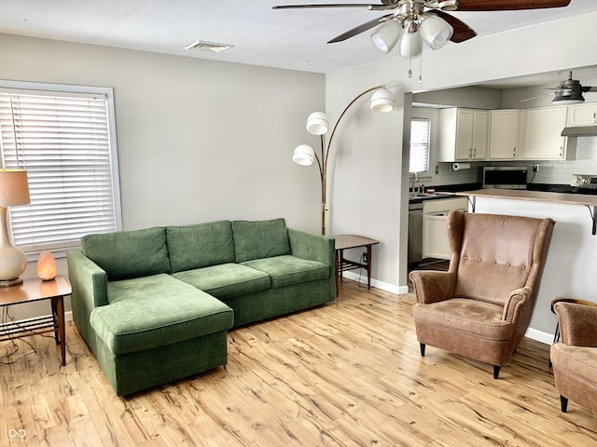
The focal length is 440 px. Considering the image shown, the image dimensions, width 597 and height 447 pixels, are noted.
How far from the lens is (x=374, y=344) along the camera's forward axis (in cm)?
354

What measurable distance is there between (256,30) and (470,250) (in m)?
2.46

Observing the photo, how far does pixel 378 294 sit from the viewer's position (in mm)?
4762

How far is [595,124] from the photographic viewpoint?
575 centimetres

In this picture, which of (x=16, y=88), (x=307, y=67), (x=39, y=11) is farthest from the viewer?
(x=307, y=67)

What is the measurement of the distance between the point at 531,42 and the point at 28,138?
13.5ft

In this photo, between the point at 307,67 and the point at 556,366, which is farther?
the point at 307,67

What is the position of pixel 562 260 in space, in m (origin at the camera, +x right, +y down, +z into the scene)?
(2.03, 0.28, 3.37)

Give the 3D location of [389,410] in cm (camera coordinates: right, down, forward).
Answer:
(54, 111, 260)

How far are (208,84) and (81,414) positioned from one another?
321 centimetres

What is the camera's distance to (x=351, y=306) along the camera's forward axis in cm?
441

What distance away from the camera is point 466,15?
3.11 m

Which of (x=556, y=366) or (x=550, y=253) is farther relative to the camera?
(x=550, y=253)

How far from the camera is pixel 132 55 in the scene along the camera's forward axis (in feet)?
13.2

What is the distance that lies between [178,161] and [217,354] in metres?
2.10

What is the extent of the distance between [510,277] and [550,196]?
2.76 feet

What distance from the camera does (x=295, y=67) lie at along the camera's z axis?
194 inches

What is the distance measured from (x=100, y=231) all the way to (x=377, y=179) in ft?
9.42

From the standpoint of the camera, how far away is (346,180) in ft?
17.1

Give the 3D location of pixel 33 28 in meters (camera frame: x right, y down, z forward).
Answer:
(-2.03, -1.49, 3.35)

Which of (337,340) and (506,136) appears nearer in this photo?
(337,340)

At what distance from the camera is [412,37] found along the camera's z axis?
219 centimetres

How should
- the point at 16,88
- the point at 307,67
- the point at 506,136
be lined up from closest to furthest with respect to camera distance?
the point at 16,88, the point at 307,67, the point at 506,136
